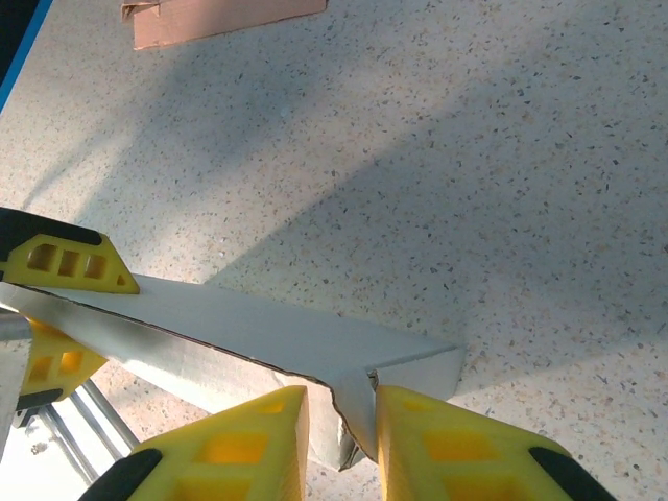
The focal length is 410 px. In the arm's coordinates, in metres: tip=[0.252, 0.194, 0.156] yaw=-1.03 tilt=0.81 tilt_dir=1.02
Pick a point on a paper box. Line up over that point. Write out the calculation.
Paper box: pixel (216, 347)
Spot straight below the gripper: (349, 404)
Error right in the picture ≈ -0.041 m
Error up in the picture ≈ 0.014 m
Picture right, in the arm's axes = (cos(yaw), sin(yaw)) = (cos(-1.03), sin(-1.03)) = (0.515, -0.857)
Picture up, in the arm's axes = (-sin(yaw), cos(yaw)) = (0.857, 0.515)
Move = error right * picture right + error up * picture up = -0.041 * (0.515, -0.857) + 0.014 * (0.857, 0.515) = (-0.009, 0.042) m
Goal = tip + move = (0.252, 0.194) + (-0.009, 0.042) = (0.243, 0.236) m
Length of the move = sqrt((-0.009)^2 + 0.042^2) = 0.043 m
Lined up before moving (within 0.02 m)? 0.043 >= 0.02, so no
